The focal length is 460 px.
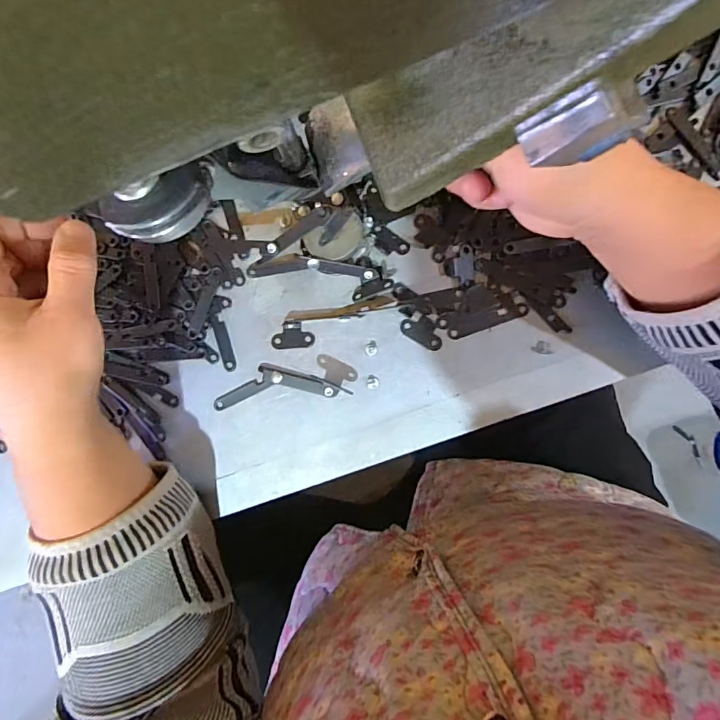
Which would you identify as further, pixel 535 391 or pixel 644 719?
pixel 535 391

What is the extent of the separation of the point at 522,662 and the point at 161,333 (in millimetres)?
271

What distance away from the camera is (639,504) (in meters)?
0.410

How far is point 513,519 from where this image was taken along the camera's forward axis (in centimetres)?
31.8

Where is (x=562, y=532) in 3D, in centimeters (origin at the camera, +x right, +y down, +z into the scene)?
(11.9, 9.9, 29.1)

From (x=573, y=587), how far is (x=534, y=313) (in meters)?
0.151

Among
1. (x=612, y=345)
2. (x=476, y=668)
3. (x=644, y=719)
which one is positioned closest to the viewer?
(x=644, y=719)

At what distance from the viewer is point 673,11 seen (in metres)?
0.072

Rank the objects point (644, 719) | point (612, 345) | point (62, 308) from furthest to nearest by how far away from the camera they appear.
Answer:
point (612, 345) → point (62, 308) → point (644, 719)

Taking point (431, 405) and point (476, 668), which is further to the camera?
point (431, 405)

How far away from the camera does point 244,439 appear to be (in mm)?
317

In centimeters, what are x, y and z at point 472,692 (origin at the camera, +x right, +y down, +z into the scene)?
(4.9, 14.5, 22.4)

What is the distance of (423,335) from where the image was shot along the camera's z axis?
303 mm

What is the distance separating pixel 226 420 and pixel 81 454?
9.6cm

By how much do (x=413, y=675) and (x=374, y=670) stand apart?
0.075 feet

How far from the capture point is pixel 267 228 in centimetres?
30.6

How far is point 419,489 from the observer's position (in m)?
0.436

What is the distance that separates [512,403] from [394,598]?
5.37 inches

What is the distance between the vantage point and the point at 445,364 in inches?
11.98

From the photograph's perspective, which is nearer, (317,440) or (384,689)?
(384,689)

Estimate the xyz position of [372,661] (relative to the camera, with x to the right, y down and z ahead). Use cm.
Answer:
(0.5, 15.0, 25.0)

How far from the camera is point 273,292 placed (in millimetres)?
308

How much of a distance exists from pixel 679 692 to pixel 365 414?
0.608 ft
